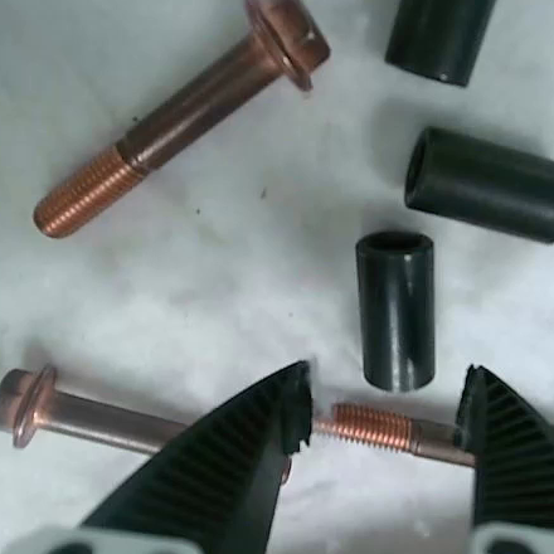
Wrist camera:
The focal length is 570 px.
what is distance between the black sleeve located at [395, 310] and the bolt located at [364, 427]
Reply in plain English.
Straight-line distance, the black sleeve located at [395, 310] to the bolt located at [364, 427]: 3.7 cm.
From the camera, how far is the bolt located at [364, 427]? Use a full sentence.
As far as I can tell, the bolt located at [364, 427] is 14.7 cm from the camera.
Tell me how far into the scene the black sleeve located at [395, 310] sits, measured from the camera. Use a full sentence.
Relative to the camera, the black sleeve located at [395, 310] sits at a depth of 12.7 cm.
